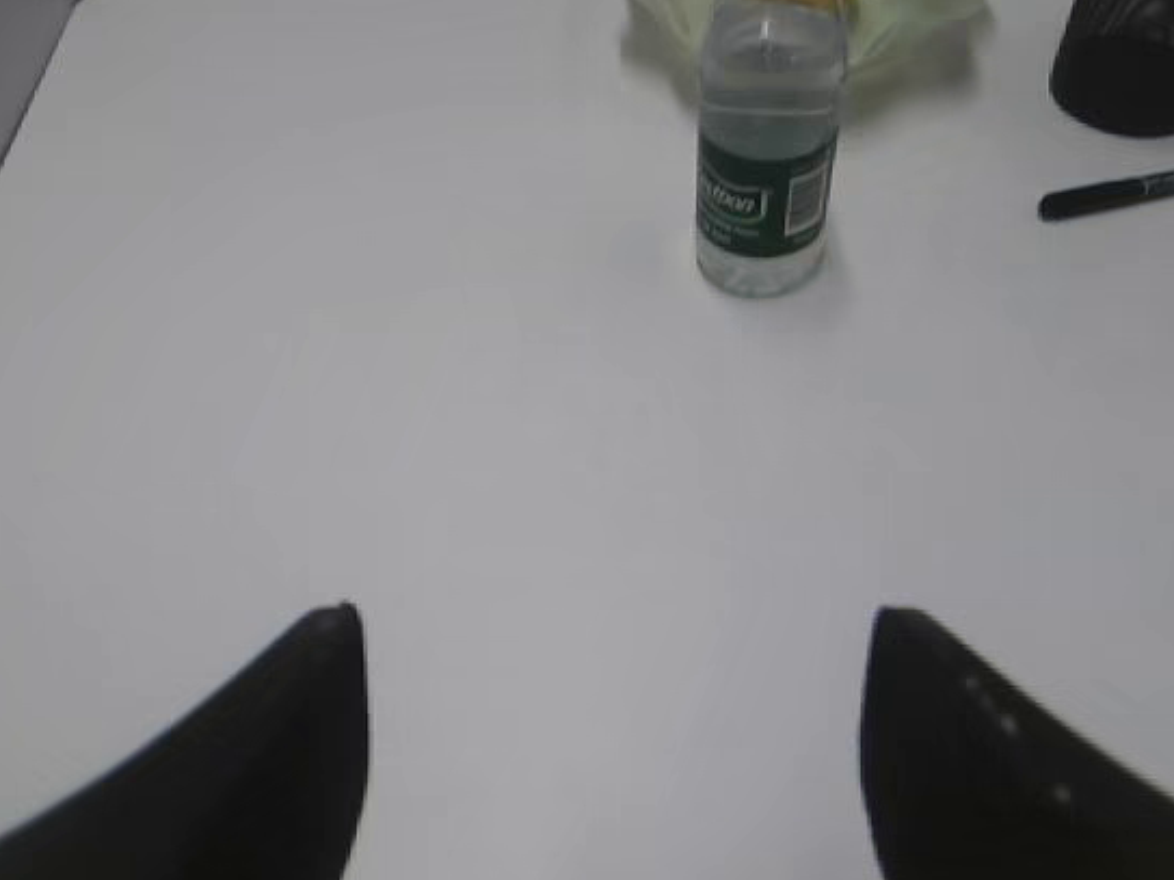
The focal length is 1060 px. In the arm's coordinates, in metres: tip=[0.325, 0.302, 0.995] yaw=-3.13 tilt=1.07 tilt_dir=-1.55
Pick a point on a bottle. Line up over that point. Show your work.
Bottle: at (775, 37)
Where the gripper would land: below the picture
Gap right in the picture ≈ 0.063 m
Gap up in the picture ≈ 0.306 m
Picture right, in the arm's axes = (cos(yaw), sin(yaw)) = (cos(-3.13), sin(-3.13)) = (-1.000, -0.012)
Picture up, in the arm's axes = (-sin(yaw), cos(yaw)) = (0.012, -1.000)
Move = gap right × picture right + gap up × picture up = 0.063 × (-1.000, -0.012) + 0.306 × (0.012, -1.000) = (-0.059, -0.307) m
Target = tip + move = (0.325, 0.302) + (-0.059, -0.307) = (0.266, -0.005) m
Length of the move = √((-0.059)² + (-0.307)²) = 0.313 m
Lined up before moving (within 0.02 m)? 0.313 ≥ 0.02, so no
